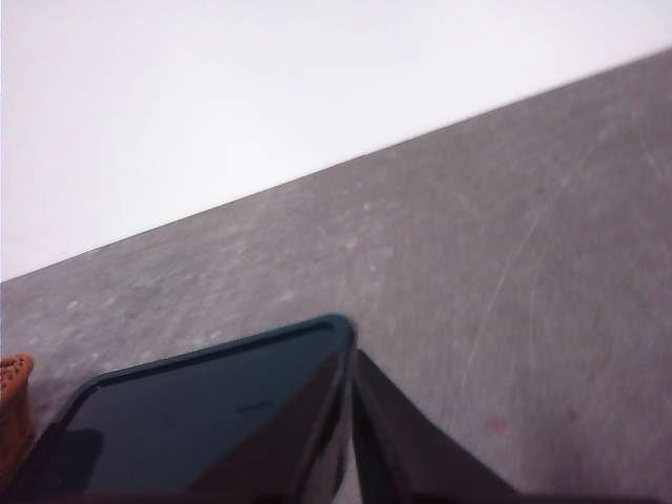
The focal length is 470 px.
Prompt: The spot at [431, 20] — depth in centimetres?
Response: 63.7

Prompt: From this vantage point, how far off is the spot at [415, 212] in centimetres?
Response: 49.8

Prompt: Pick the farther one: the spot at [17, 478] or the spot at [498, 137].
Response: spot at [498, 137]

Prompt: Depth check: which is nearer the camera, the spot at [650, 334] or the spot at [4, 117]?
Response: spot at [650, 334]

